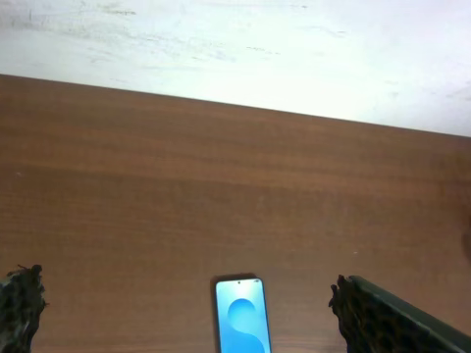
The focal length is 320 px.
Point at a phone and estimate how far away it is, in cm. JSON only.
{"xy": [238, 293], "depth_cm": 47.1}
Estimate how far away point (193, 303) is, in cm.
46.4
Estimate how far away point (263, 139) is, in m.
0.571
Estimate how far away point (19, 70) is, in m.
0.502
